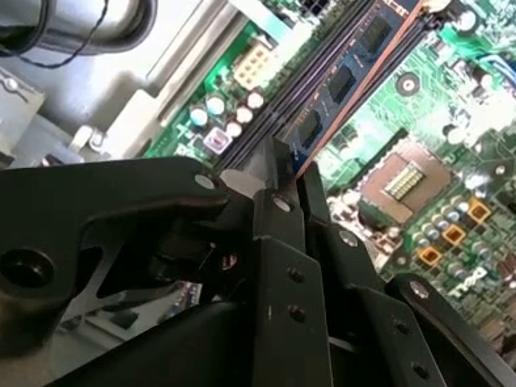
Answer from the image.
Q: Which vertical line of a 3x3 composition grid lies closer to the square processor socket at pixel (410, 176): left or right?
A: right
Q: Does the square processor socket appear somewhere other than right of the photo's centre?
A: no
